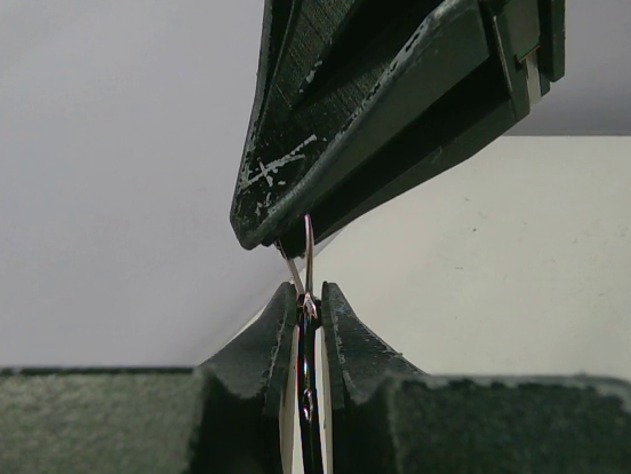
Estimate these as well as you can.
depth of the spot at (25,274)
0.620 m.
Camera distance of the spot at (82,136)?
0.624 m.
For the spot at (458,320) and the spot at (490,46), which is farther from the camera?
The spot at (458,320).
For this image, determine the depth of the spot at (6,6).
0.555 m.
So how far away from us is the spot at (244,12) in this picture?
0.704 m.
Determine the distance from the spot at (25,274) to the spot at (244,12).
0.509 m.
